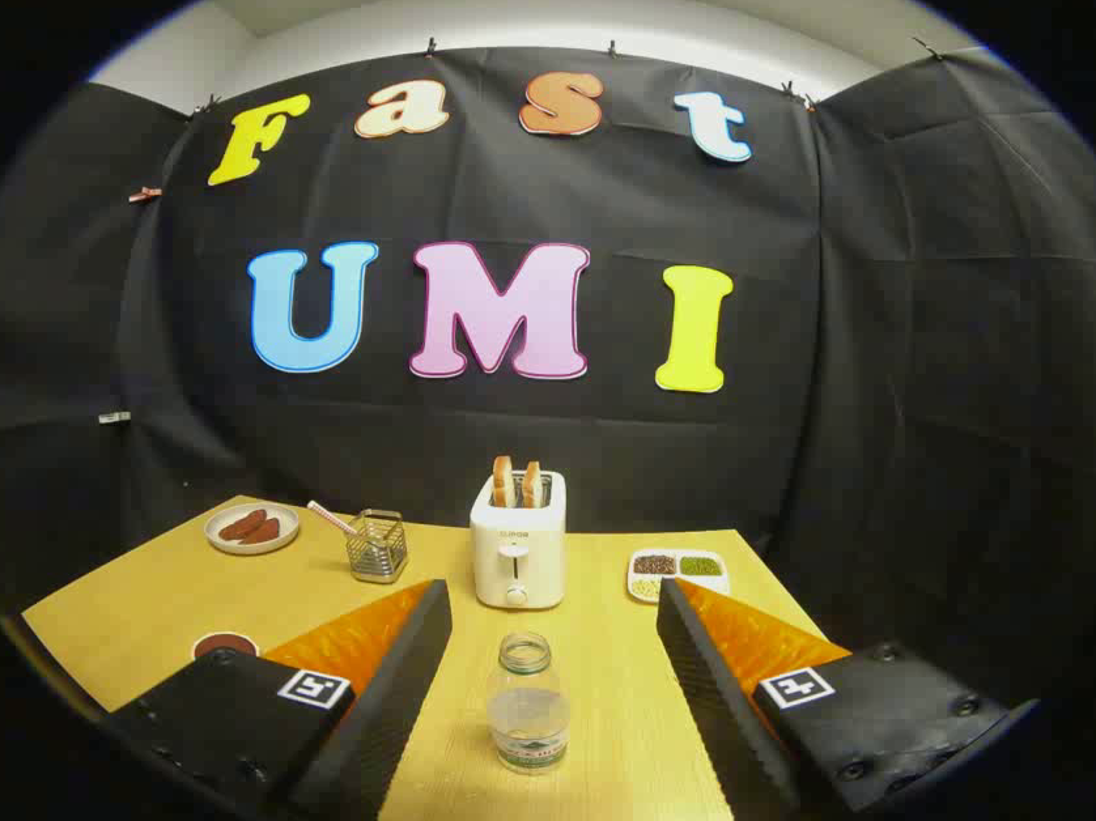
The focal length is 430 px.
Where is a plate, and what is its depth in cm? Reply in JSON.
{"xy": [279, 510], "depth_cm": 71.6}
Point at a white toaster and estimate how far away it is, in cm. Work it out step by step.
Pixel: (517, 534)
Edges: (472, 539), (563, 539)
Apparent size = 563 − 472 = 91 px
True size ≈ 11.2 cm
Depth = focal length × true size ÷ apparent size = 430 × 11.2 ÷ 91 = 52.9 cm
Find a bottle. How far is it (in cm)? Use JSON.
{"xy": [529, 713], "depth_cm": 19.7}
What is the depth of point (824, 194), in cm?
82.6
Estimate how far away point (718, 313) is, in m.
0.854
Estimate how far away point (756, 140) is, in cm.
80.7
